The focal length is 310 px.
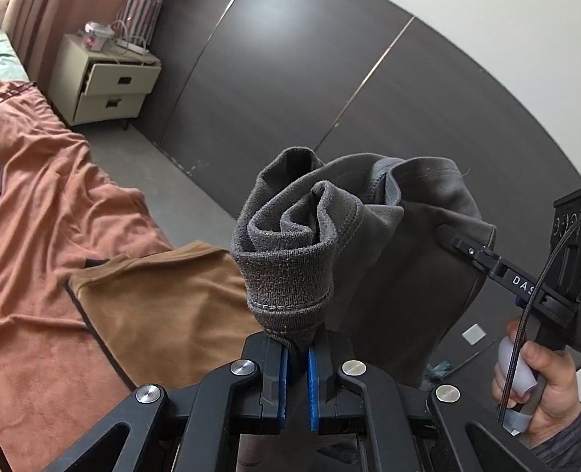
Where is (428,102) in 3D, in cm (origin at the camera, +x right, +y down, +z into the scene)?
(49.0, -46.9, 91.8)

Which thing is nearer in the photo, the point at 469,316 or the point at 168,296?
the point at 168,296

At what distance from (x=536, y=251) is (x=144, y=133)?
195.1 centimetres

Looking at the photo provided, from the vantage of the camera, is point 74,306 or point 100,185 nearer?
point 74,306

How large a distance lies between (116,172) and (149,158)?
23.8 cm

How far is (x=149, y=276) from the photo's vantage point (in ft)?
1.224

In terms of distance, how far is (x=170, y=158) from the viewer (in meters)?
1.425

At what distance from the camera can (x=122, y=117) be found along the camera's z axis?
1.279 metres

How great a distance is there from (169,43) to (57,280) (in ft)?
4.445

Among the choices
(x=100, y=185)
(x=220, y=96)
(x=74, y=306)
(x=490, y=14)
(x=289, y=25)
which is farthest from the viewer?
(x=220, y=96)

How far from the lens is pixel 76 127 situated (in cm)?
115.8

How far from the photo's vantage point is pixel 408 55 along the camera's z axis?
882mm

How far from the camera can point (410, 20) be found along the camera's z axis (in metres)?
0.824

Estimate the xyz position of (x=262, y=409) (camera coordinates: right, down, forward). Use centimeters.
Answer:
(-0.8, 4.6, 7.0)

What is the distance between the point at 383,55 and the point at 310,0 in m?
0.377

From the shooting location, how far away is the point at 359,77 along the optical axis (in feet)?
3.212

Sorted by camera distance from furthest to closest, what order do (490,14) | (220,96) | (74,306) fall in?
(220,96)
(490,14)
(74,306)

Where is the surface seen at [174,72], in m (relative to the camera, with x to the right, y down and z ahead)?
(-0.566, -0.784, 1.236)

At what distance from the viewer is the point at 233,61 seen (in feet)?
3.680

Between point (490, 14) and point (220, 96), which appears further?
point (220, 96)

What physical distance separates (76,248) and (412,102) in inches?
42.02

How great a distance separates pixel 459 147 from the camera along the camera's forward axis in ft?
3.054

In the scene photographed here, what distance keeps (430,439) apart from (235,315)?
378 mm
